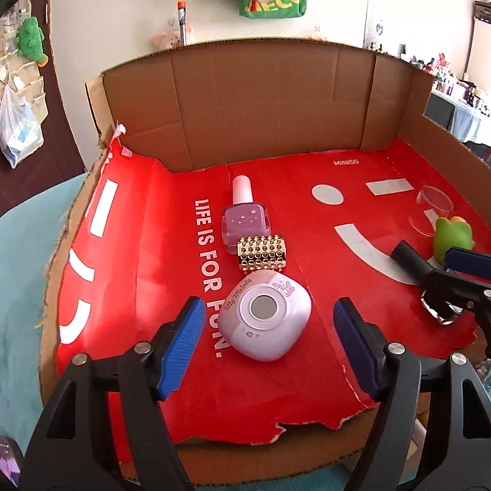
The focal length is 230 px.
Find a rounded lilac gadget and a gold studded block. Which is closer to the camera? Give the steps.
Rounded lilac gadget: pixel (264, 314), depth ≈ 11.8 cm
Gold studded block: pixel (266, 251), depth ≈ 14.7 cm
Depths: 11.8 < 14.7
Answer: rounded lilac gadget
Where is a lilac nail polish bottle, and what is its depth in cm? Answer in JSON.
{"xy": [246, 219], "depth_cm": 16.7}
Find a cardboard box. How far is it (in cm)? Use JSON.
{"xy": [199, 106], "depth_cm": 19.2}
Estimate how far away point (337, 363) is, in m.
0.121
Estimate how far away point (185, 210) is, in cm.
20.3
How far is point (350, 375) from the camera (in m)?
0.114
